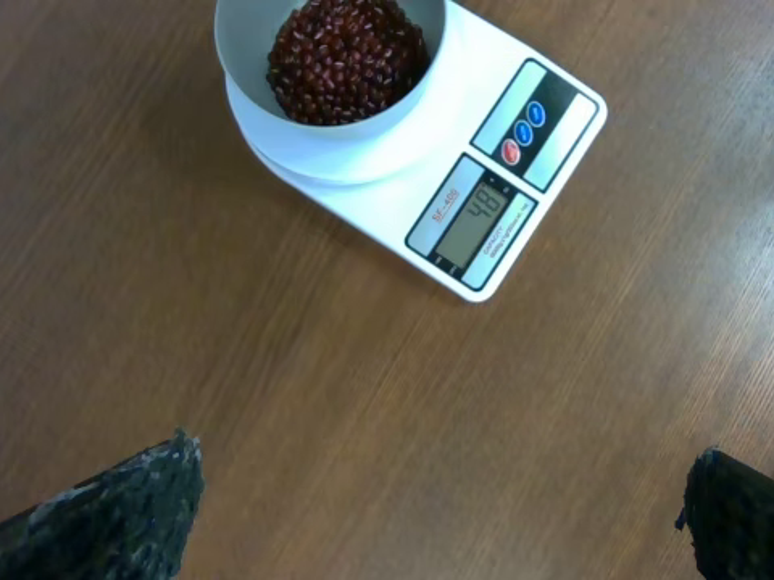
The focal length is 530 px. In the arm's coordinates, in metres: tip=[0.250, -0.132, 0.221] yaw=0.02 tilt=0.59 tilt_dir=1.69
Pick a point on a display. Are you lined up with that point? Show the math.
Display: pixel (468, 232)
Spot straight below the gripper: (474, 392)
Gap right in the image ≈ -0.003 m
Gap up in the image ≈ 0.097 m
Image right, in the arm's axes = (cos(yaw), sin(yaw)) = (cos(0.02), sin(0.02)) = (1.000, 0.020)
Image up, in the arm's axes = (-sin(yaw), cos(yaw)) = (-0.020, 1.000)
Move = gap right · image right + gap up · image up = -0.003 · (1.000, 0.020) + 0.097 · (-0.020, 1.000) = (-0.005, 0.097) m
Target = tip + move = (0.250, -0.132) + (-0.005, 0.097) = (0.245, -0.035) m
Length of the move = √((-0.005)² + 0.097²) = 0.097 m
Lined up (within 0.02 m)? 0.097 ≥ 0.02, so no
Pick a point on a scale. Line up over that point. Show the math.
Scale: pixel (445, 186)
Spot straight below the gripper: (474, 392)
Gap right in the image ≈ -0.017 m
Gap up in the image ≈ 0.125 m
Image right, in the arm's axes = (cos(yaw), sin(yaw)) = (cos(0.02), sin(0.02)) = (1.000, 0.020)
Image up, in the arm's axes = (-sin(yaw), cos(yaw)) = (-0.020, 1.000)
Move = gap right · image right + gap up · image up = -0.017 · (1.000, 0.020) + 0.125 · (-0.020, 1.000) = (-0.019, 0.125) m
Target = tip + move = (0.250, -0.132) + (-0.019, 0.125) = (0.231, -0.007) m
Length of the move = √((-0.019)² + 0.125²) = 0.126 m
Lined up to begin with (within 0.02 m)? 0.126 ≥ 0.02, so no
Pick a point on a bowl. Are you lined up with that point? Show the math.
Bowl: pixel (255, 29)
Spot straight below the gripper: (474, 392)
Gap right in the image ≈ -0.121 m
Gap up in the image ≈ 0.202 m
Image right, in the arm's axes = (cos(yaw), sin(yaw)) = (cos(0.02), sin(0.02)) = (1.000, 0.020)
Image up, in the arm's axes = (-sin(yaw), cos(yaw)) = (-0.020, 1.000)
Move = gap right · image right + gap up · image up = -0.121 · (1.000, 0.020) + 0.202 · (-0.020, 1.000) = (-0.125, 0.200) m
Target = tip + move = (0.250, -0.132) + (-0.125, 0.200) = (0.125, 0.068) m
Length of the move = √((-0.125)² + 0.200²) = 0.236 m
Lined up (within 0.02 m)? 0.236 ≥ 0.02, so no
